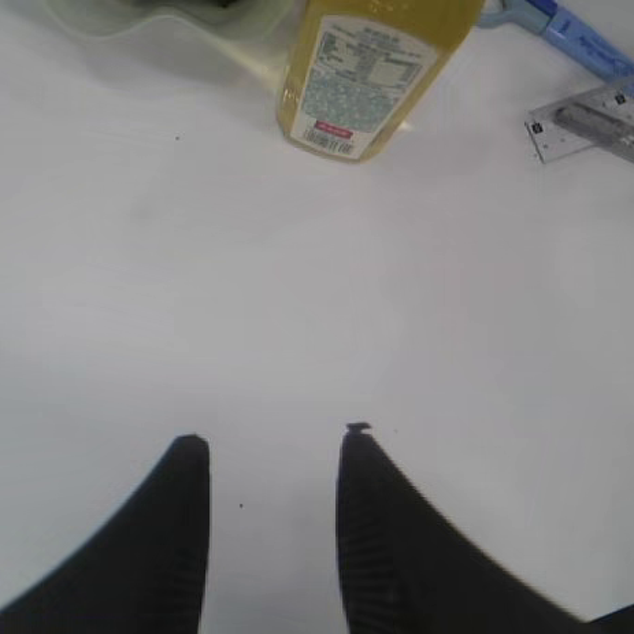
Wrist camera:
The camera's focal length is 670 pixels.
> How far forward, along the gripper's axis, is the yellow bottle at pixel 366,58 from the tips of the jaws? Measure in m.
0.16 metres
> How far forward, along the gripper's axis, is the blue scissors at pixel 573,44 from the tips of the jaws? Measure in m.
0.29 metres
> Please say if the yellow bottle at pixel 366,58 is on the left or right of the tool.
right
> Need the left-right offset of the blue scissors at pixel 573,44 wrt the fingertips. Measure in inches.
6 inches right
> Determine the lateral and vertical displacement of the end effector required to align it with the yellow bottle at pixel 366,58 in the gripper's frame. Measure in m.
0.03 metres right / 0.07 metres up
